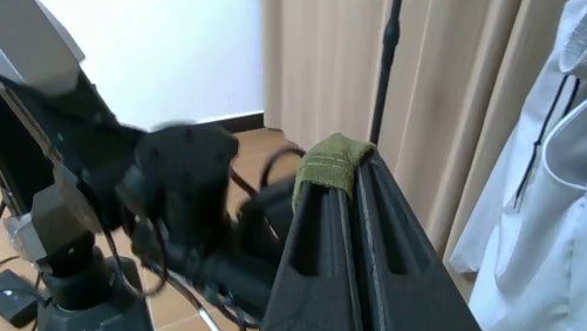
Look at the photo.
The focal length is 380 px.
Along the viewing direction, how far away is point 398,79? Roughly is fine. 102 cm
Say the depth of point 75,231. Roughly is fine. 52 cm
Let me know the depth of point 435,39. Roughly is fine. 80 cm
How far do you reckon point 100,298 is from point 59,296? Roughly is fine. 5 cm
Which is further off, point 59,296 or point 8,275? point 8,275
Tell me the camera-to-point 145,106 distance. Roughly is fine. 201 cm
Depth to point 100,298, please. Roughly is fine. 59 cm
